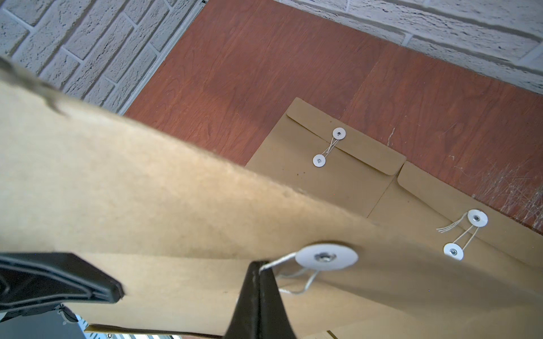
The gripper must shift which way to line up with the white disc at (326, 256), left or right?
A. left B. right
B
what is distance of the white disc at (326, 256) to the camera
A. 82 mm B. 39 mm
A
